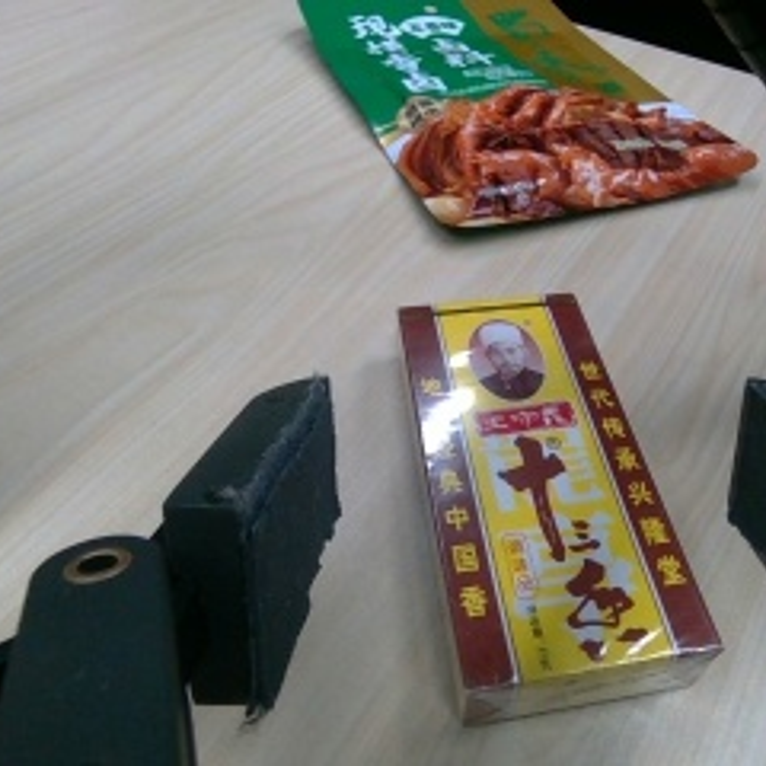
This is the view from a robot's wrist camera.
1. Compare the depth of the box seen at [572, 595] and the packet seen at [528, 135]; which is closer to the camera?
Of the box seen at [572, 595] and the packet seen at [528, 135], the shallower in depth is the box.
2. The box seen at [572, 595] less wide than 120 mm? True or false?
True
